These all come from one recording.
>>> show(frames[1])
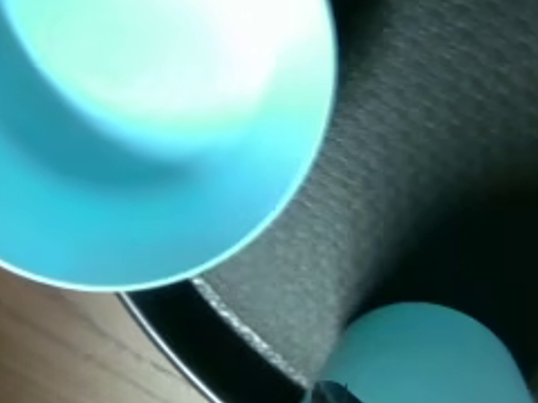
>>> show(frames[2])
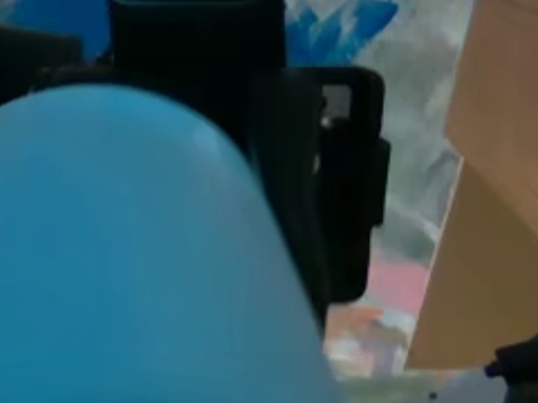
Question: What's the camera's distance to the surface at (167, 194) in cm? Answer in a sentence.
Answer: The distance from the camera to the surface at (167, 194) comes out to 9.4 cm.

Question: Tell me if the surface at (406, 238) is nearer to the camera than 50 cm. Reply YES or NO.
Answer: NO

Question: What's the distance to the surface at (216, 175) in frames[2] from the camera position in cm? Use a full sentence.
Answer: The distance from the camera to the surface at (216, 175) in frames[2] comes out to 10.7 cm.

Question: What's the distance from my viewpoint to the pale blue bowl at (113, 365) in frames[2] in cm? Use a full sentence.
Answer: Along the camera's viewing axis, the pale blue bowl at (113, 365) in frames[2] is 6.4 cm out.

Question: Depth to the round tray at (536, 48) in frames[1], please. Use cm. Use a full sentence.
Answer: In camera coordinates, the round tray at (536, 48) in frames[1] has a depth of 21.2 cm.

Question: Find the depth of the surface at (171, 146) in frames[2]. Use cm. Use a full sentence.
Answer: The scene depth at the surface at (171, 146) in frames[2] is 10.7 cm.

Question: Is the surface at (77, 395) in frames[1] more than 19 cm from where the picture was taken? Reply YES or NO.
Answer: YES

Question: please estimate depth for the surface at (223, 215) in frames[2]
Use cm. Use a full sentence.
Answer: The scene depth at the surface at (223, 215) in frames[2] is 9.7 cm.

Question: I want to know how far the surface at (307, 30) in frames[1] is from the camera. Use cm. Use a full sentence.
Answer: Seen from the camera, the surface at (307, 30) in frames[1] lies at a depth of 18.8 cm.

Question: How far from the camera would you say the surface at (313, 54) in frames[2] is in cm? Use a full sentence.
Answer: The z-distance from the camera to the surface at (313, 54) in frames[2] is 93.7 cm.

